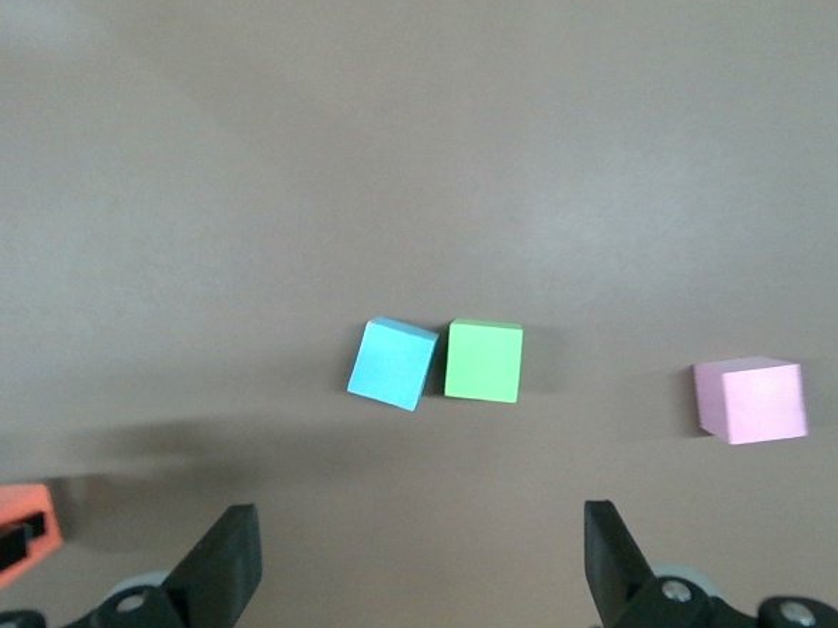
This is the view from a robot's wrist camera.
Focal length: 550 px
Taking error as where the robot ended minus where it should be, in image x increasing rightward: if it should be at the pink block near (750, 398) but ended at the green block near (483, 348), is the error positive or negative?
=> Negative
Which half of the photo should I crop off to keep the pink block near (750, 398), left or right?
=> Left
